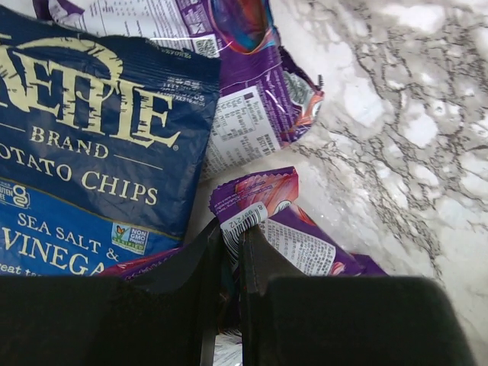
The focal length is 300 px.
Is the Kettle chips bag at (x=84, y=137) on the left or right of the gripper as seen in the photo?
Left
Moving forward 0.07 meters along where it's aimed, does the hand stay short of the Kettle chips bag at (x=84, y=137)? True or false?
False
